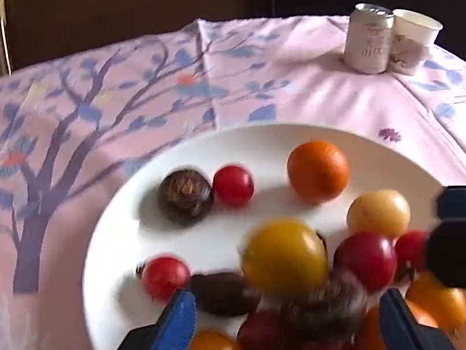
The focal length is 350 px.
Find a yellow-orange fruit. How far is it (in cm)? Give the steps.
Position in the image: (284, 256)
Edges: (241, 256), (327, 256)
Span in the image = 327 − 241 = 86 px
Physical span ≈ 4.1 cm
Distance = focal length × physical span ÷ span in the image = 350 × 4.1 ÷ 86 = 16.7 cm
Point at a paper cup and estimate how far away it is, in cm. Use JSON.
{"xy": [415, 40], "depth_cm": 43.2}
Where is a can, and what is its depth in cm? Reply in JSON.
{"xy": [369, 37], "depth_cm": 42.4}
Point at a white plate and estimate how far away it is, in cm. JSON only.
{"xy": [119, 232], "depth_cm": 21.3}
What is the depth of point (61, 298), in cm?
20.0
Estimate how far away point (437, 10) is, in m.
1.21
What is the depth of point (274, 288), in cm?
16.5
